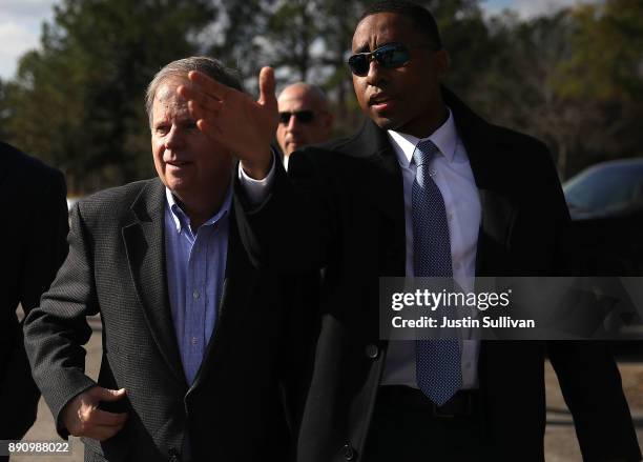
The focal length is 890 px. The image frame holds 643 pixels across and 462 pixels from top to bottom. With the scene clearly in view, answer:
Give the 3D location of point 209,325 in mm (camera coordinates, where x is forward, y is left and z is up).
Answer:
(2461, 310, -262)

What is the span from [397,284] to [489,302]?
0.91 feet

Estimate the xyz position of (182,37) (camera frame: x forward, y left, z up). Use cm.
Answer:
(4450, 698, 970)

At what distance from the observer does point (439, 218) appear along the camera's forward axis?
8.03 ft

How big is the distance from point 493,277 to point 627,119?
31.7 m

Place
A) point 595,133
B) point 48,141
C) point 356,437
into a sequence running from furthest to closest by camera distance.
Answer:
1. point 48,141
2. point 595,133
3. point 356,437

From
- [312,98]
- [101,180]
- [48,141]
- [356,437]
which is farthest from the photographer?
[101,180]

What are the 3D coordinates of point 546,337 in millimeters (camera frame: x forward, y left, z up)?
(2572, -653, -308)

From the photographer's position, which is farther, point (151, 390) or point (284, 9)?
point (284, 9)

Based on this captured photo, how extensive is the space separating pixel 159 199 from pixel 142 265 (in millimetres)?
223

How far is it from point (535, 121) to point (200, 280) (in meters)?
30.6

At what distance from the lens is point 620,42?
30.4 metres

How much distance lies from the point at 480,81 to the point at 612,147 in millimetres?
6958

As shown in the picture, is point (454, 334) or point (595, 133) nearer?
point (454, 334)

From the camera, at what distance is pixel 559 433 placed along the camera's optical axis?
5746mm

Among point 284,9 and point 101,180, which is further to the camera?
point 101,180

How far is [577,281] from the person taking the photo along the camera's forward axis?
8.55ft

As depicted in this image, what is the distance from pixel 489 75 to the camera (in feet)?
124

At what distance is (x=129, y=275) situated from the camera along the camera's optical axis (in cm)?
250

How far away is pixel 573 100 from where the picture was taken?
104 feet

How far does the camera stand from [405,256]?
2.38 meters

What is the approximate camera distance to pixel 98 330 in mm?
9656

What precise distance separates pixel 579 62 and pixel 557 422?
87.5 feet
